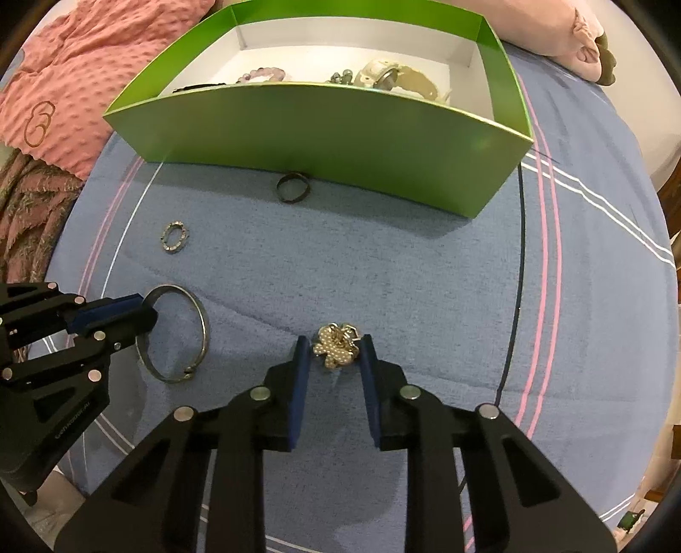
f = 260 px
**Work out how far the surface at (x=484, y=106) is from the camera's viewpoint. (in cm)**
13.1 cm.

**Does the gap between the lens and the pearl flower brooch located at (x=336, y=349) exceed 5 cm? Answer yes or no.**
Yes.

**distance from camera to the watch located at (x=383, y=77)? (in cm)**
13.6 cm.

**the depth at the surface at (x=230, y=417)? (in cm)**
6.5 cm.

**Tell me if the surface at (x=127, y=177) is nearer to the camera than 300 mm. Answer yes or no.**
Yes.

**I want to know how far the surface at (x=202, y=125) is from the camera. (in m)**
0.122 m.

